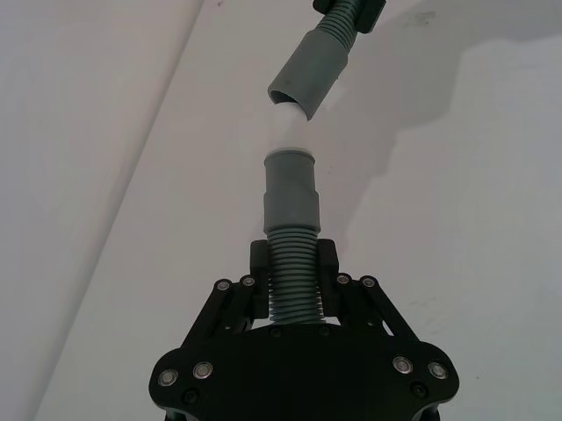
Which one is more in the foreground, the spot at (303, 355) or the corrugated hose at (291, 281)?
spot at (303, 355)
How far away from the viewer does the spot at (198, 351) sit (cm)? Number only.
10.6
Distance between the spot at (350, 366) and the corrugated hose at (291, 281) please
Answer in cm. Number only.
5.1
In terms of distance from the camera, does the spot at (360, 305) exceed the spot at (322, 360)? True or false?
true
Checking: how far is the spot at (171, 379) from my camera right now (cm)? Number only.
9.7
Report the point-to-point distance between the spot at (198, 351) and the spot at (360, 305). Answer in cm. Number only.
6.2
